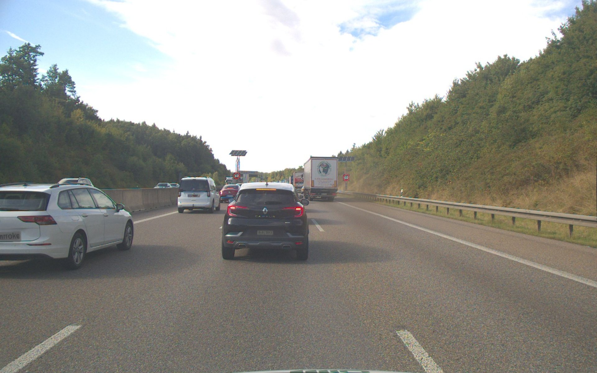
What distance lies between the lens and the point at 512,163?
105 feet

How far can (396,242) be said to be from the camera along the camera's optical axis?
13624 millimetres

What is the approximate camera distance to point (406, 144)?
7143 centimetres

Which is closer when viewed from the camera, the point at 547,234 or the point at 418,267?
the point at 418,267

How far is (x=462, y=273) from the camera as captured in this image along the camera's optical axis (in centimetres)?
886

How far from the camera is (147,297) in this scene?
22.3 ft

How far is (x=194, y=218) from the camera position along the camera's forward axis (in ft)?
72.0

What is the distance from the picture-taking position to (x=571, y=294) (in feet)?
23.6

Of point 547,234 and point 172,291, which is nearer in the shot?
point 172,291

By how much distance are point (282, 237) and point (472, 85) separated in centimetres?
6002

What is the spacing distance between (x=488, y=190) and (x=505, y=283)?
24.3 metres

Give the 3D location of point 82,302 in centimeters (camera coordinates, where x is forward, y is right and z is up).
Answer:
(651, -287, -147)

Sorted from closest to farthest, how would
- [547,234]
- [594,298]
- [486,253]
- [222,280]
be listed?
[594,298] < [222,280] < [486,253] < [547,234]

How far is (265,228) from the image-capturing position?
978cm

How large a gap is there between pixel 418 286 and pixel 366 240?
21.2 feet

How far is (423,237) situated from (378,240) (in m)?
1.97

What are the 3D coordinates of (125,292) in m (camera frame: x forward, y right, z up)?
(7.02, -2.48, -1.45)

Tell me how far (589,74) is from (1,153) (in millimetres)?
56639

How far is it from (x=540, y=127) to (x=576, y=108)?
8.60 ft

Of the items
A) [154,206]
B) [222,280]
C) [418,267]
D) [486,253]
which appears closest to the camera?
[222,280]

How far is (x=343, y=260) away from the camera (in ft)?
33.6

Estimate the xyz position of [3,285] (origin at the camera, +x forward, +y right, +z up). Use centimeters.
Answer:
(763, -455, -147)
